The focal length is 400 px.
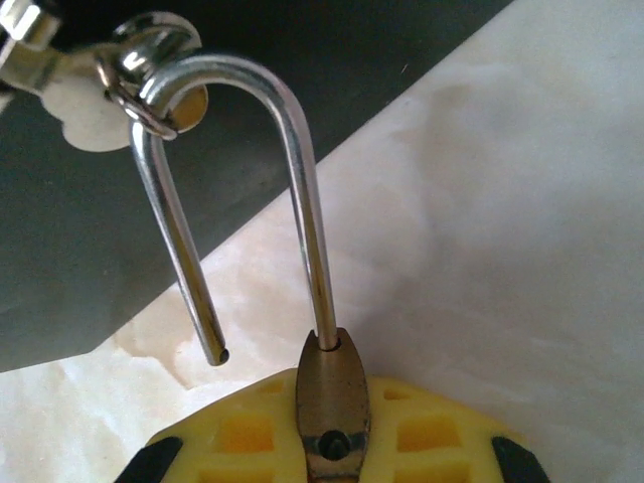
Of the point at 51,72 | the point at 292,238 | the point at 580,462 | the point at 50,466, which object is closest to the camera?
the point at 51,72

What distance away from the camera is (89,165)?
7.0 cm

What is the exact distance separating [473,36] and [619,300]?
6.3cm

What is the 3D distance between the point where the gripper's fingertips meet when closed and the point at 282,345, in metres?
0.020

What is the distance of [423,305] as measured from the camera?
0.300 ft

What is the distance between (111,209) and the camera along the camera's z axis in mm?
83

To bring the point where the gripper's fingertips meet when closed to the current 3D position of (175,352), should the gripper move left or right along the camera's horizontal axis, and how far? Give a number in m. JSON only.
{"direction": "left", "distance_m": 0.047}

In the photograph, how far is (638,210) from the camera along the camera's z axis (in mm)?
74

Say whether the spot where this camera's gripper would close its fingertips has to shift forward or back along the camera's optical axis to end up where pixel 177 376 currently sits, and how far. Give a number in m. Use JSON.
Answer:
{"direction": "forward", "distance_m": 0.032}

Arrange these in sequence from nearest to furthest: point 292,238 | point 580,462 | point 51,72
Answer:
1. point 51,72
2. point 580,462
3. point 292,238

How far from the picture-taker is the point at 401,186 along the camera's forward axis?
9.4 cm

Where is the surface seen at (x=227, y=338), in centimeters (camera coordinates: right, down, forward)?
(-2.8, 2.7, 11.6)

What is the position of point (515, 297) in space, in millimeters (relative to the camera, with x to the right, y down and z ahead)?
(41, 11, 83)

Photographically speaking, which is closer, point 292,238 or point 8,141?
point 8,141

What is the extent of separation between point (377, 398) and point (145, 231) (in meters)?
0.065

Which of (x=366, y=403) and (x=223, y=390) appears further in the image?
(x=223, y=390)

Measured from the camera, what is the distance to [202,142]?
0.255 feet

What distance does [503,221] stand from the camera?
8.4 centimetres

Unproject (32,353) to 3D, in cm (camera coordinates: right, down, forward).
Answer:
(-9.0, 3.4, 12.2)

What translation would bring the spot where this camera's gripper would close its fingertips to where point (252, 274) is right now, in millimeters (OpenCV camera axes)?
(-21, -27, 20)

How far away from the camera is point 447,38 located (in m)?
0.084

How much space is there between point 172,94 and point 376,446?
0.062m

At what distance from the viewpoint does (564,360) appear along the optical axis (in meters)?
0.079

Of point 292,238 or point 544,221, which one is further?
point 292,238

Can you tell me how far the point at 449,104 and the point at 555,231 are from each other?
1.42 inches

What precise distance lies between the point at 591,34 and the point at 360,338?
0.081 meters

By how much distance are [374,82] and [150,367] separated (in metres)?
0.112
